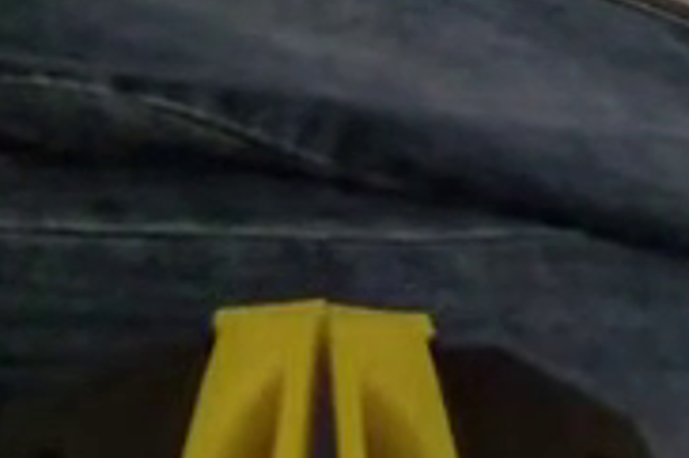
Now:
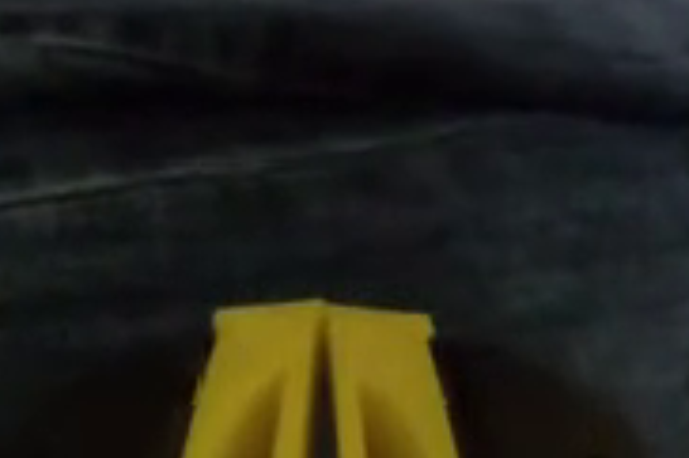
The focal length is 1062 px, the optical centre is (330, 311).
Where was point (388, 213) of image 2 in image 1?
[430, 296]
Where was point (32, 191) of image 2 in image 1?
[129, 227]
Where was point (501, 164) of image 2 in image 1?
[534, 270]
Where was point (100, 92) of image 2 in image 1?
[196, 154]
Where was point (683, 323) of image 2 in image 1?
[680, 429]
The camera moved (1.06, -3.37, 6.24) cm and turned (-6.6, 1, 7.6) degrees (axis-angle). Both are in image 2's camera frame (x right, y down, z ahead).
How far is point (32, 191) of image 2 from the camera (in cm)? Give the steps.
Match in image 1: (129, 227)
Lens distortion: too large to triangulate
Depth ≈ 42.5 cm
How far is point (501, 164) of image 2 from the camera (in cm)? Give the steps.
Match in image 1: (534, 270)
Lens distortion: small
Corrected for the turn = (534, 270) rotated by (6.6, -1, -7.6) degrees = (502, 121)
Shift in y = 121 - 164 = -43 px
Pixels from centre = 121 - 311 = -190 px
Depth = (focal length × move down - pixels from centre × move ahead) / shift = (1062 × (-3.37) - (-190) × 6.24) / (-43) = (-3578.94 - (-1185.6)) / (-43) = -2393.34 / (-43) = 55.7 cm
